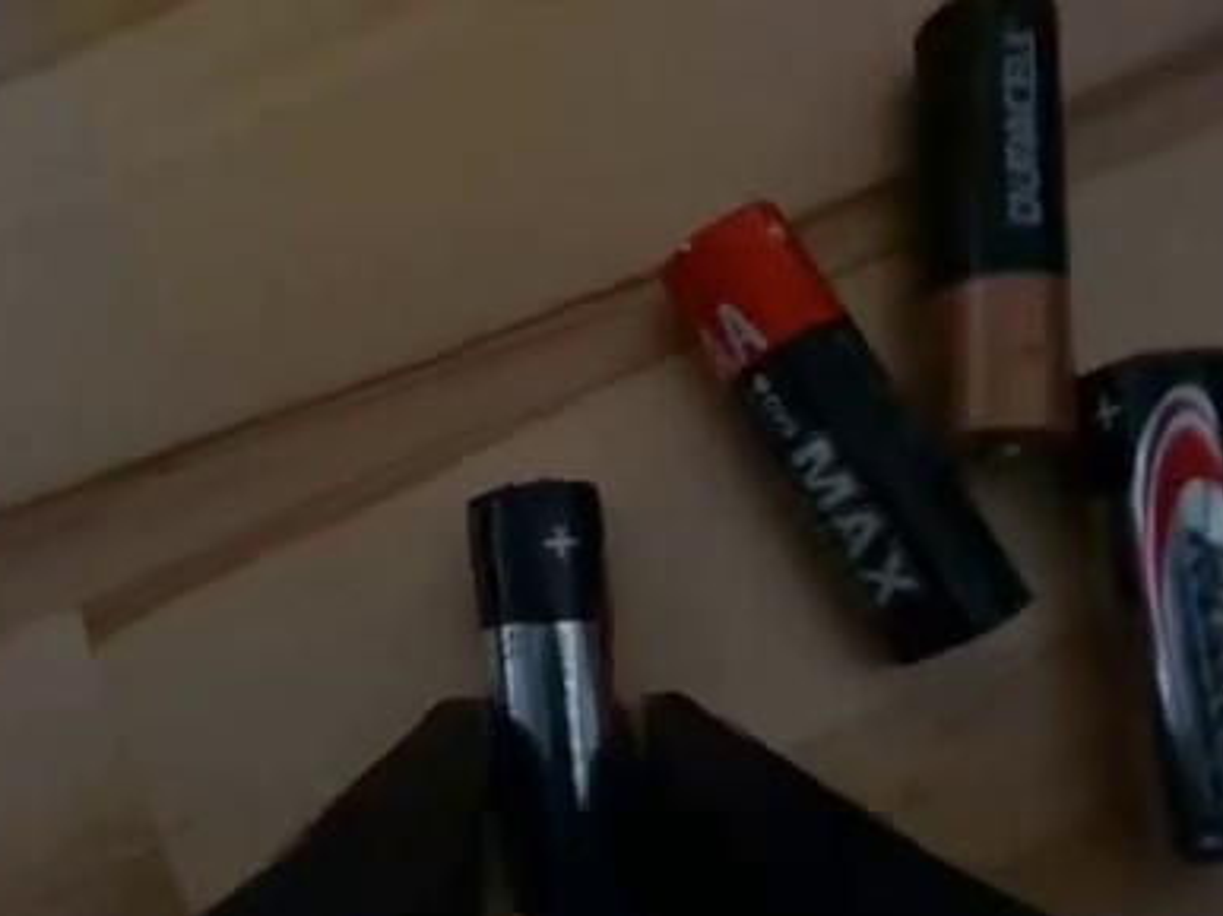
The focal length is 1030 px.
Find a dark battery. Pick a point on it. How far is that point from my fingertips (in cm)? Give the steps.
Where the fingertips would meet: pixel (565, 760), depth: about 11.0 cm
Dark battery: pixel (549, 683), depth: about 9.5 cm
Ahead = object depth - fingertip depth = 9.5 - 11.0 = -1.5 cm
Right of the fingertips: about -0.3 cm
Down from the fingertips: about -1.0 cm
Distance = sqrt(ahead^2 + right^2 + down^2) = sqrt((-1.5)^2 + (-0.3)^2 + (-1.0)^2) = 1.8 cm
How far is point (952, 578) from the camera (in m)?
0.098
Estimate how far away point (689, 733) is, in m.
0.098
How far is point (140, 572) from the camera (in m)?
0.116
